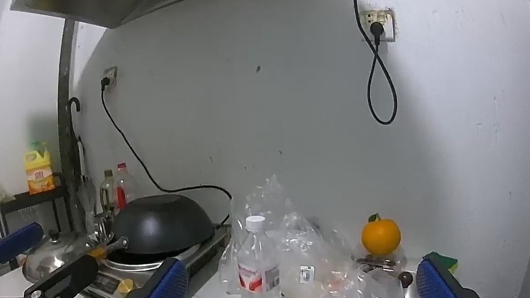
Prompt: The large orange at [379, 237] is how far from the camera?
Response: ~0.611 m

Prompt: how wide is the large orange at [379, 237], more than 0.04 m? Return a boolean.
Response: True

